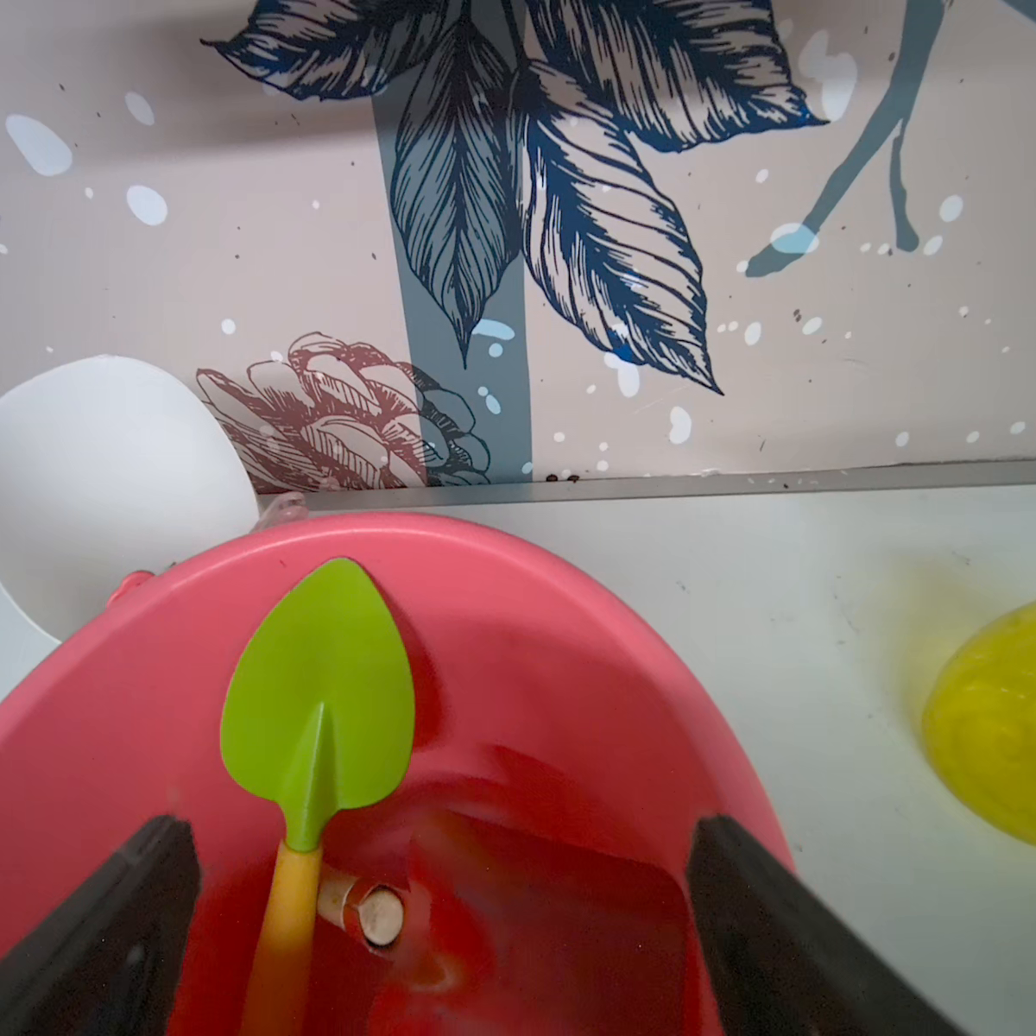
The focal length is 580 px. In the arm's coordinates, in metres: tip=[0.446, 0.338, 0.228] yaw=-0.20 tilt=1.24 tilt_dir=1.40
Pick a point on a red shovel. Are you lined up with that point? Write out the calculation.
Red shovel: pixel (545, 898)
Where the gripper would land if lowered straight down: (479, 962)
Error right in the image ≈ 0.019 m
Error up in the image ≈ 0.012 m
Image right, in the arm's axes = (cos(yaw), sin(yaw)) = (cos(-0.20), sin(-0.20)) = (0.980, -0.199)
Image up, in the arm's axes = (-sin(yaw), cos(yaw)) = (0.199, 0.980)
Move = error right × image right + error up × image up = 0.019 × (0.980, -0.199) + 0.012 × (0.199, 0.980) = (0.021, 0.008) m
Target = tip + move = (0.446, 0.338) + (0.021, 0.008) = (0.467, 0.346) m
Distance to move = √(0.021² + 0.008²) = 0.022 m
Lined up (within 0.02 m)? 0.022 ≥ 0.02, so no
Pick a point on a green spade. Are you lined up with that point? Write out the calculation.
Green spade: pixel (322, 692)
Where the gripper would land if lowered straight down: (479, 962)
Error right in the image ≈ -0.056 m
Error up in the image ≈ 0.077 m
Image right, in the arm's axes = (cos(yaw), sin(yaw)) = (cos(-0.20), sin(-0.20)) = (0.980, -0.199)
Image up, in the arm's axes = (-sin(yaw), cos(yaw)) = (0.199, 0.980)
Move = error right × image right + error up × image up = -0.056 × (0.980, -0.199) + 0.077 × (0.199, 0.980) = (-0.040, 0.087) m
Target = tip + move = (0.446, 0.338) + (-0.040, 0.087) = (0.406, 0.425) m
Distance to move = √((-0.040)² + 0.087²) = 0.096 m
Lined up (within 0.02 m)? 0.096 ≥ 0.02, so no
